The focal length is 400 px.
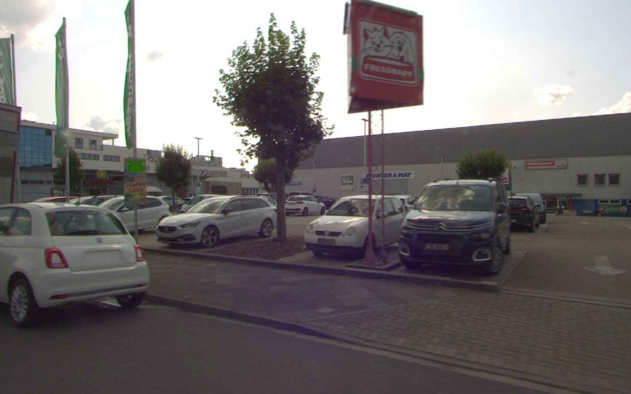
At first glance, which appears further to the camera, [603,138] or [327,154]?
[327,154]

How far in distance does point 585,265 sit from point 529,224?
8.27m

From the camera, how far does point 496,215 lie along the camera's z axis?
7.71 m

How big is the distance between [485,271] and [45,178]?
59.4 m

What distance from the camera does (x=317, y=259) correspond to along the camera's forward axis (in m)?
9.72

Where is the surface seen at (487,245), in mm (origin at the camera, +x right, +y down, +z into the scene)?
(3005, 811, 7071)

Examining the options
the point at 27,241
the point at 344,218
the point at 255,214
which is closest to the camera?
the point at 27,241

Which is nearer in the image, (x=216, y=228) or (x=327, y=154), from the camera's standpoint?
(x=216, y=228)

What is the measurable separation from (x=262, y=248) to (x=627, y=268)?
26.9 ft

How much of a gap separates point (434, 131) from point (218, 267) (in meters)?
59.5

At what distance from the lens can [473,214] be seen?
296 inches

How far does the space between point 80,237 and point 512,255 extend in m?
9.42

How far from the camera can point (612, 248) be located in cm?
1140

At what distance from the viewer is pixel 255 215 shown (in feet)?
44.5

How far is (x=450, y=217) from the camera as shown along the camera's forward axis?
7418 millimetres

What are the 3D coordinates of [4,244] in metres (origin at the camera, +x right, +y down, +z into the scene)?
(-4.08, 0.60, 5.29)

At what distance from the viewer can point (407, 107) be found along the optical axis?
861 cm

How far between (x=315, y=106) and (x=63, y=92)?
28.8ft

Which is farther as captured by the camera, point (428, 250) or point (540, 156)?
point (540, 156)

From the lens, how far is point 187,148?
128 feet

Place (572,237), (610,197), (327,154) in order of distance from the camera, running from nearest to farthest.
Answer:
(572,237) < (610,197) < (327,154)

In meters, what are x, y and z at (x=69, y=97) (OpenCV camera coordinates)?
(-8.02, -3.13, 13.08)

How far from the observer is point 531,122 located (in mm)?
56156
